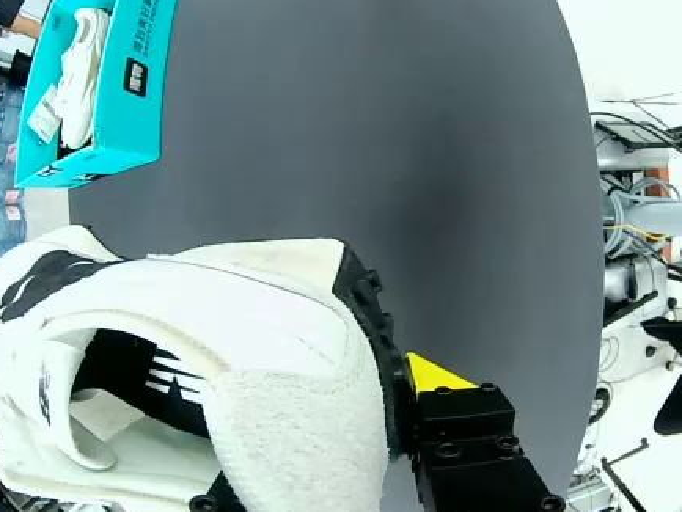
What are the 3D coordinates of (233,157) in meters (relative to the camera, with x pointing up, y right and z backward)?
(0.141, -0.162, -0.459)

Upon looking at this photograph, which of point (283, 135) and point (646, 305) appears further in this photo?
point (646, 305)

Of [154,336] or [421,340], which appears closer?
[154,336]

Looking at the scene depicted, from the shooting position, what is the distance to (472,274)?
43.1 cm

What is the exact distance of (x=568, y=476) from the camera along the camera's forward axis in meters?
0.455

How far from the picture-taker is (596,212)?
0.389m

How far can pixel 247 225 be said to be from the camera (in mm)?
469

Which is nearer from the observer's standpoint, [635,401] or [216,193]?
[216,193]

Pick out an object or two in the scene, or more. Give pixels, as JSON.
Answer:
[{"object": "shoe", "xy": [162, 347]}]

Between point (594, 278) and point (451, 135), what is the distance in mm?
315

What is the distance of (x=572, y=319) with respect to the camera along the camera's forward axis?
416 millimetres

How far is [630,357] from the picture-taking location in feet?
3.610

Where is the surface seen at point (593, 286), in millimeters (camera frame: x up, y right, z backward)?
(-56, 385, -404)

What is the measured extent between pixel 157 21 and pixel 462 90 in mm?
528

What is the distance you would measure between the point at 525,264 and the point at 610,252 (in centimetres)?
70.3

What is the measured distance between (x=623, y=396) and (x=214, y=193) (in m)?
1.955

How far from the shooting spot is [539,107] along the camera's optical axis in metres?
0.382

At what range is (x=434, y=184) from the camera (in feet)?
1.386
